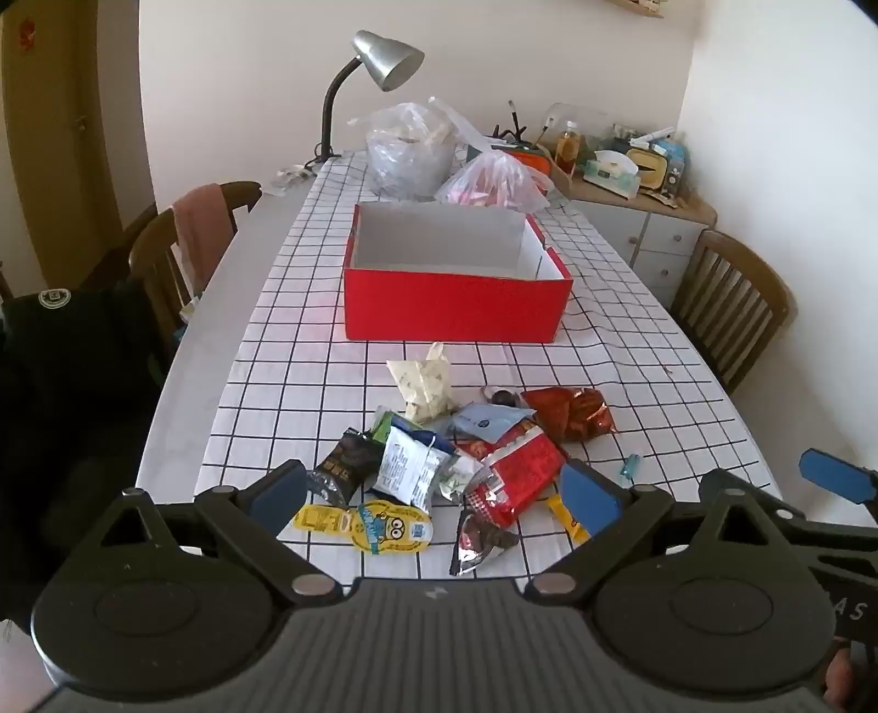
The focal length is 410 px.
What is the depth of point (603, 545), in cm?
6.9
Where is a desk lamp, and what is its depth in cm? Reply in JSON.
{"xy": [388, 60], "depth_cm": 73.6}
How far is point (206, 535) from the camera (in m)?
0.078
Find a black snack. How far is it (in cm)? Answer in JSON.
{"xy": [355, 459], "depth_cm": 35.7}
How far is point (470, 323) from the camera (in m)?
0.515
